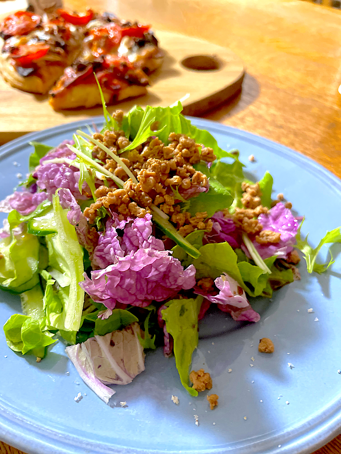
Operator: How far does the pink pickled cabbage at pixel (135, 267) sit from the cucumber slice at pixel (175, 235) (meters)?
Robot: My estimate is 0.033 meters.
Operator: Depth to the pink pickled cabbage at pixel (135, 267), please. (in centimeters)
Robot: I'd say 28.3 centimeters.
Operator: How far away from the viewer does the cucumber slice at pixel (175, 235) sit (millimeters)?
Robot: 302 millimeters or so.
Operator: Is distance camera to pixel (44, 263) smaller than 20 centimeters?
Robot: no
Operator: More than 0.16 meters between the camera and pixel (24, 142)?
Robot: yes
